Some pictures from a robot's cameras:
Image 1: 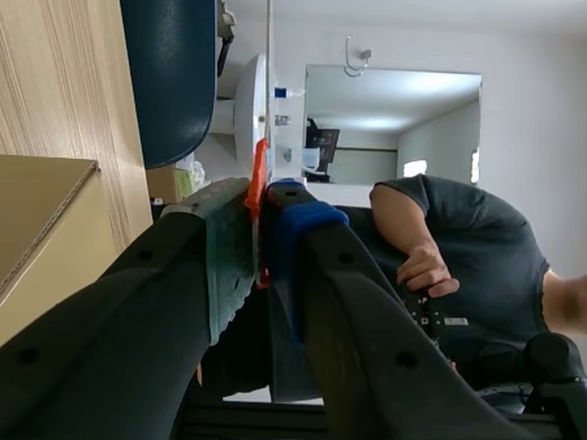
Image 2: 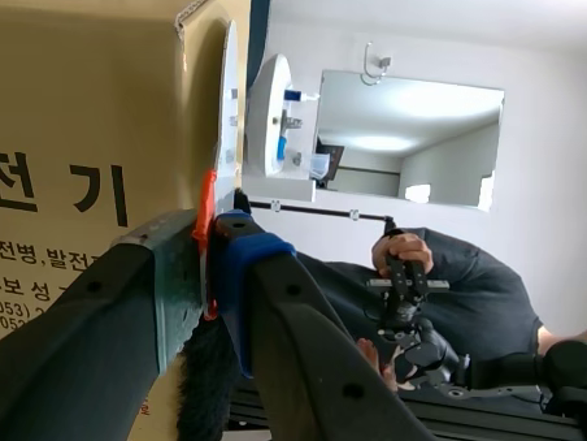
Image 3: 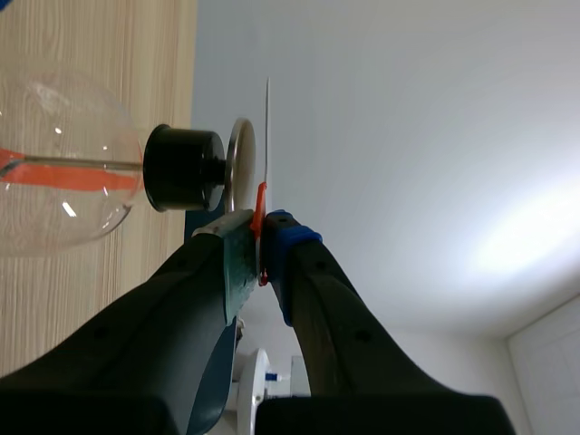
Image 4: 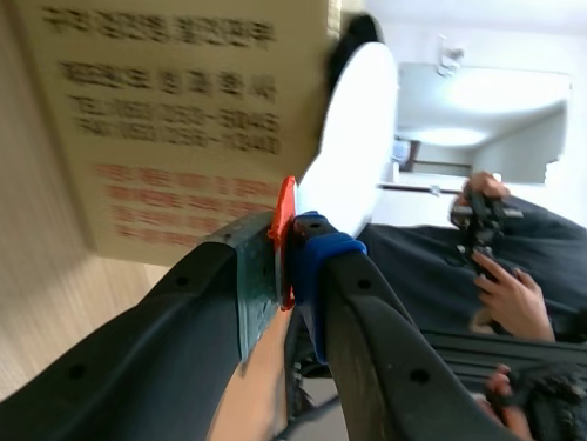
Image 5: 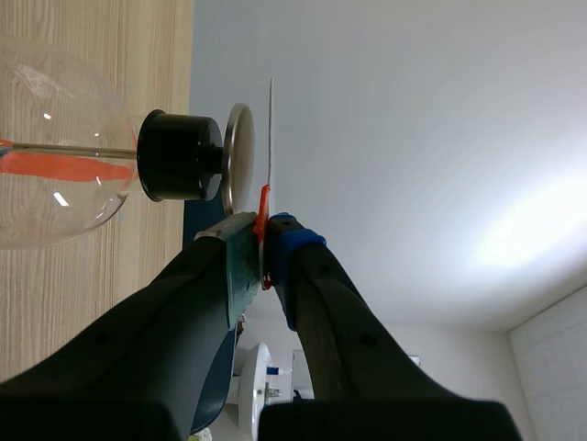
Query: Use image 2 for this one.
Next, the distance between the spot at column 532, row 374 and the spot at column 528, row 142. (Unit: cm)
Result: 197 centimetres.
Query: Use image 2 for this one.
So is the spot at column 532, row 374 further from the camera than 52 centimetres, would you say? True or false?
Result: True.
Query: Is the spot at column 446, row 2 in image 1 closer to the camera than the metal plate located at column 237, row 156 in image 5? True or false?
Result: False.
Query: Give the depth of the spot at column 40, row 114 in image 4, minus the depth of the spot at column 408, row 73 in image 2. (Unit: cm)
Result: -251 centimetres.
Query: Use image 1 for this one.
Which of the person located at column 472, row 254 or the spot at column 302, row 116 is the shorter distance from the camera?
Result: The person located at column 472, row 254.
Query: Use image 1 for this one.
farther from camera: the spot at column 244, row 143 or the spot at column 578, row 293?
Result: The spot at column 244, row 143.
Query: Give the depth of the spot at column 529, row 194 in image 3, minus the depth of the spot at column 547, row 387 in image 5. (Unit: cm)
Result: -92 centimetres.
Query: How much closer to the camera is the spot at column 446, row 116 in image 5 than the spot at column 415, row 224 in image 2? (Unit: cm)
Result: 162 centimetres.
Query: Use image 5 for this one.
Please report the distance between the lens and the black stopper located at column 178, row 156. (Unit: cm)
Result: 14 centimetres.
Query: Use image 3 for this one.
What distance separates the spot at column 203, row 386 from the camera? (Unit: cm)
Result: 58 centimetres.
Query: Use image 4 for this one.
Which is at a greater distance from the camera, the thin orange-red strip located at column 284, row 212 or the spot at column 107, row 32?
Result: The spot at column 107, row 32.
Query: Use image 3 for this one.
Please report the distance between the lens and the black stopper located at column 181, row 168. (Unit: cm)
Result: 15 centimetres.
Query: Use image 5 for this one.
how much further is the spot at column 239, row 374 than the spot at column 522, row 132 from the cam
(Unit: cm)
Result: 117 centimetres.
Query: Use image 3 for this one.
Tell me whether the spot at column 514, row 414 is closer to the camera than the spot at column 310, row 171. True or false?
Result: False.
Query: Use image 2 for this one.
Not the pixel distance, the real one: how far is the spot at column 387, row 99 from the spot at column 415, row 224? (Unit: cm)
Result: 68 centimetres.
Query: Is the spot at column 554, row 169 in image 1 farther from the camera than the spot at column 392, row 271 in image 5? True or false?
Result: True.
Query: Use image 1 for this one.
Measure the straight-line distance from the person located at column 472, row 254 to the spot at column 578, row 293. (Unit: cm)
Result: 22 centimetres.
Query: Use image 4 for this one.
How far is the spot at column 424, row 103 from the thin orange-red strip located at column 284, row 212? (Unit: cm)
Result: 277 centimetres.
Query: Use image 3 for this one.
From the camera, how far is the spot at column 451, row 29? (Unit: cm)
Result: 85 centimetres.
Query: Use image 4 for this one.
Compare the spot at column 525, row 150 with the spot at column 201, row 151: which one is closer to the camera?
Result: The spot at column 201, row 151.
